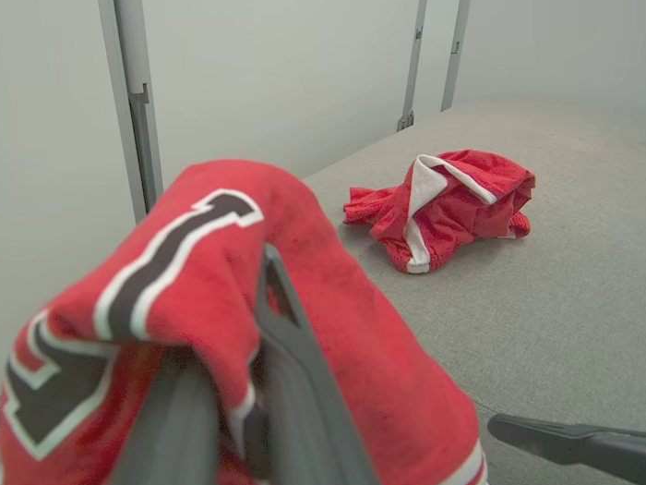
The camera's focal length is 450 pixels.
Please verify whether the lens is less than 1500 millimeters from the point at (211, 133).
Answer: yes
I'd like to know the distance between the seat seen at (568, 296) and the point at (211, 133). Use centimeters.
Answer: Just about 67.8 centimeters.
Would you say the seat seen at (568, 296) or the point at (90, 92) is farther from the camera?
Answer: The point at (90, 92) is further.
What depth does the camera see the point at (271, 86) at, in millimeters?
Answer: Close to 1004 millimeters.
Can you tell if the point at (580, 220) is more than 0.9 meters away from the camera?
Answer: no
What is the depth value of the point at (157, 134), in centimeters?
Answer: Depth: 77.9 centimeters.
